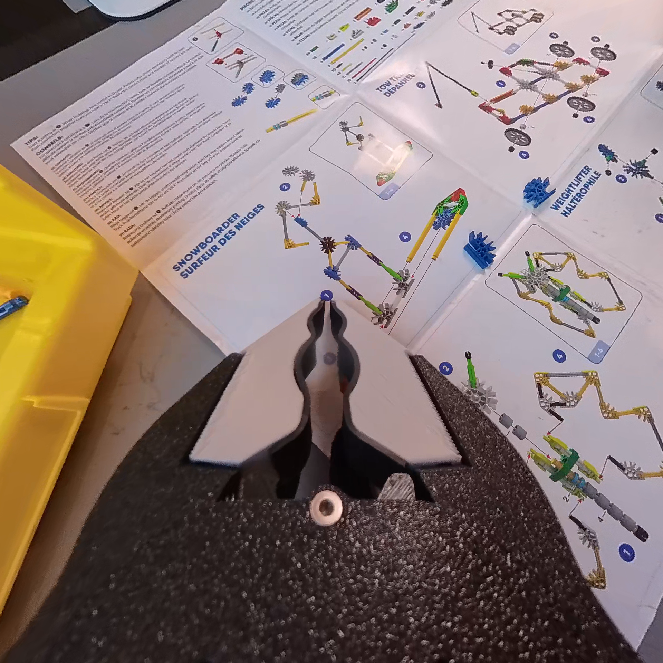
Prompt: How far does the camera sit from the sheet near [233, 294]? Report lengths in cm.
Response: The depth is 15.6 centimetres.

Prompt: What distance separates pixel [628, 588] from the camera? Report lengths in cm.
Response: About 11.9 centimetres from the camera.

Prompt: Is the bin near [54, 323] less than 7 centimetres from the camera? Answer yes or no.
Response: no

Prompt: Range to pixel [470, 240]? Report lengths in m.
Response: Maybe 0.165 metres.

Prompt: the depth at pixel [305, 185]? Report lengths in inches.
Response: 7.0 inches, roughly.

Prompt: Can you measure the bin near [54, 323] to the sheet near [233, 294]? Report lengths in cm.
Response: The distance is about 7.4 centimetres.

